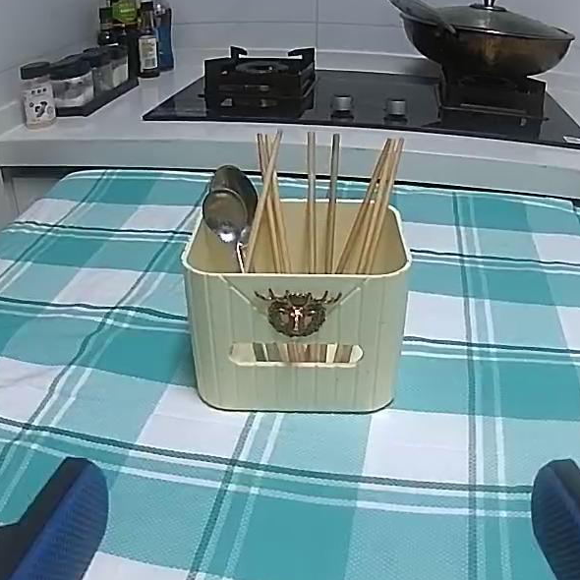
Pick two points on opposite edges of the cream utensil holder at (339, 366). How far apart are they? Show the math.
Real size ≈ 15.8 cm
Edges: (190, 325), (405, 308)
Apparent size = √((405 - 190)² + (325 - 308)²) = 216 px
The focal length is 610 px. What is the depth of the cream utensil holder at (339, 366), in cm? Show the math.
Depth = focal length × real size / apparent size = 610 × 15.8 / 216 = 44.6 cm
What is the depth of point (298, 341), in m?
0.436
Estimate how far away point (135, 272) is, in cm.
65.7
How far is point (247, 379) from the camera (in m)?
0.458
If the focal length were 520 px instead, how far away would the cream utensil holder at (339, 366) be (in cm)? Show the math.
Depth = focal length × real size / apparent size = 520 × 15.8 / 216 = 38.0 cm
